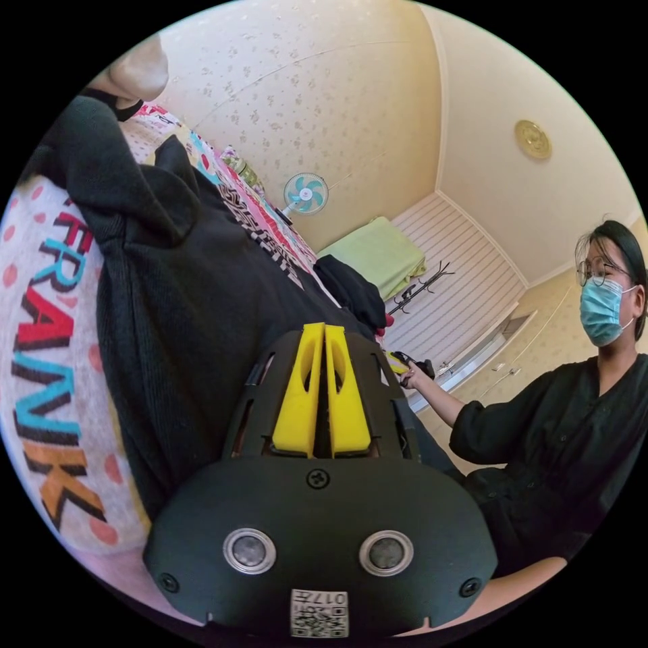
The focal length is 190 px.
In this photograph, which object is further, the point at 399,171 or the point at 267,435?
the point at 399,171

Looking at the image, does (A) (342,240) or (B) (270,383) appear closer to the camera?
(B) (270,383)

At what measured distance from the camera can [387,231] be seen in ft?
8.24

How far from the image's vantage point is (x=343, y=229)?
8.171ft

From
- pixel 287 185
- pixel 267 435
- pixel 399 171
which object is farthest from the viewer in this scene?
pixel 399 171

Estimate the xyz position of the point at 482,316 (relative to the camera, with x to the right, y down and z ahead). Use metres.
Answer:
(2.210, -0.204, 2.198)

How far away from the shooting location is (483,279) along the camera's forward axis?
2.24 metres

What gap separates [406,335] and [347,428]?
109.55 inches

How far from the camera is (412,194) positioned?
8.114 feet

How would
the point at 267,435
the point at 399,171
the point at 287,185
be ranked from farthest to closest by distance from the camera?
the point at 399,171 > the point at 287,185 > the point at 267,435

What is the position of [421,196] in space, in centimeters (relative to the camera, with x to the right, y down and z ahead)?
(164.6, -235.9, 262.8)

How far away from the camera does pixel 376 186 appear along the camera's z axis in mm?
2059

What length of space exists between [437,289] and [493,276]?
1.01m

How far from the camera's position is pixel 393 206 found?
2546 mm

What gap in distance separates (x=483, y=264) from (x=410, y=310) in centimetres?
146.2

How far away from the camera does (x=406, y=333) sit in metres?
2.62

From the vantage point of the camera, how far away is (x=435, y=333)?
2457mm

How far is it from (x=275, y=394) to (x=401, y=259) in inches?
109.28

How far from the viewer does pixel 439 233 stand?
2.56 metres

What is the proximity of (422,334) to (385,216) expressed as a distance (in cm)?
194.9

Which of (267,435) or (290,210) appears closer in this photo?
(267,435)

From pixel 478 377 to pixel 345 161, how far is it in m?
2.67

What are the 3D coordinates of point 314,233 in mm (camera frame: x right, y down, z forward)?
(-185, -1258, 2292)
